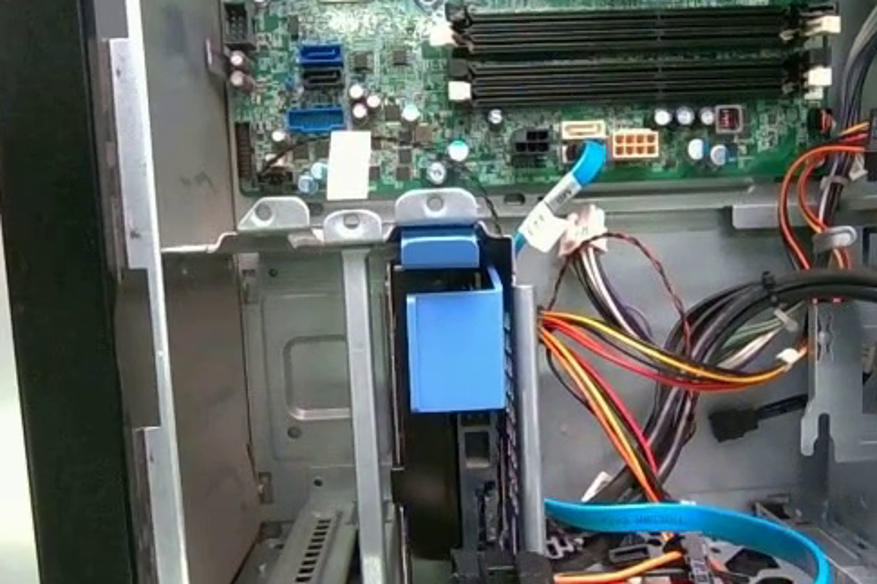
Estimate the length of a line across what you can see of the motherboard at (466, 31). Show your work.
Actual size ~ 23.5 cm
Endpoints: (225, 31), (832, 31)
Size in the image = 832 - 225 = 607 px
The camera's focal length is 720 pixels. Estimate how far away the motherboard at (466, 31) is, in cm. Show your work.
Distance = focal length * actual size / size in the image = 720 * 23.5 / 607 = 27.9 cm
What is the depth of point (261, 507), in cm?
30.5
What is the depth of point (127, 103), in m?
0.138
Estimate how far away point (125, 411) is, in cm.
14.0
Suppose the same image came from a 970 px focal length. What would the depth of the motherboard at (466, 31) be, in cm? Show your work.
Distance = focal length * actual size / size in the image = 970 * 23.5 / 607 = 37.6 cm
